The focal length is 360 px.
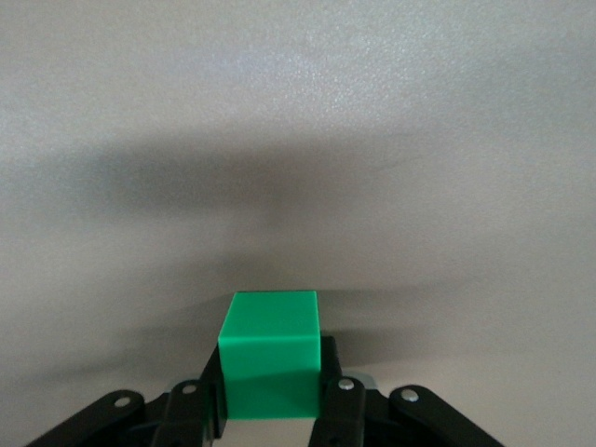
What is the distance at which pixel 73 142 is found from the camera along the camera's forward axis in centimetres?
13.1

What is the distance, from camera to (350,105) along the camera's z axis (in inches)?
5.02

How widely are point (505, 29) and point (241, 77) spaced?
9.1cm

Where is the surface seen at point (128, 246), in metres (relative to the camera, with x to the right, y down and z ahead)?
(-0.068, 0.008, 0.142)

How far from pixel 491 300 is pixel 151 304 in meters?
0.14

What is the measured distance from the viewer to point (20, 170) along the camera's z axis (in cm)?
13.4

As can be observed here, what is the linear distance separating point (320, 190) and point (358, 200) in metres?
0.01

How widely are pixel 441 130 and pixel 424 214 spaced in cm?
3.2

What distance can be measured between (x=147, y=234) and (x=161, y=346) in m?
0.05

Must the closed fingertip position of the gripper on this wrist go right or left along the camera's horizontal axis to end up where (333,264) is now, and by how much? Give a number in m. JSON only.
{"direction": "right", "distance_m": 0.024}

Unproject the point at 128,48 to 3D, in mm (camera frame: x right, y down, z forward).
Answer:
(-59, -60, 122)

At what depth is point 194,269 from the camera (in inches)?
5.71

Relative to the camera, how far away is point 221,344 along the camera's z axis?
0.402ft

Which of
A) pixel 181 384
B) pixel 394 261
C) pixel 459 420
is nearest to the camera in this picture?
pixel 459 420

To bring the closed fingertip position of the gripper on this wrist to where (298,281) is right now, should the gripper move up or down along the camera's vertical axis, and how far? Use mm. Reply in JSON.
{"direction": "up", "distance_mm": 37}

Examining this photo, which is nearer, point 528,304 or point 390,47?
point 390,47

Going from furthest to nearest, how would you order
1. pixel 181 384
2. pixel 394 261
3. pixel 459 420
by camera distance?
pixel 394 261, pixel 181 384, pixel 459 420

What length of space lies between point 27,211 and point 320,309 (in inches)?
4.79

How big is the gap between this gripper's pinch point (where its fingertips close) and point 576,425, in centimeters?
14.4

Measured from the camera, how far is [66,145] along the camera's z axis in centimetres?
13.1

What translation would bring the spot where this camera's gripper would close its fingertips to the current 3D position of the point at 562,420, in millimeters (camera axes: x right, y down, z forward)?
(133, 31, 3)

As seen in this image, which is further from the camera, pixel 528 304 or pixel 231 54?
pixel 528 304

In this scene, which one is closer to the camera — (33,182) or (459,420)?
(459,420)

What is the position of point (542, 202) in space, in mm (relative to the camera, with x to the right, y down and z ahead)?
(93, -9, 137)

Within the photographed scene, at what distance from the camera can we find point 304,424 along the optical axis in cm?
16.7

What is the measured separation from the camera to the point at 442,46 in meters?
0.12

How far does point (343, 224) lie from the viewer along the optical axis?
5.50 inches
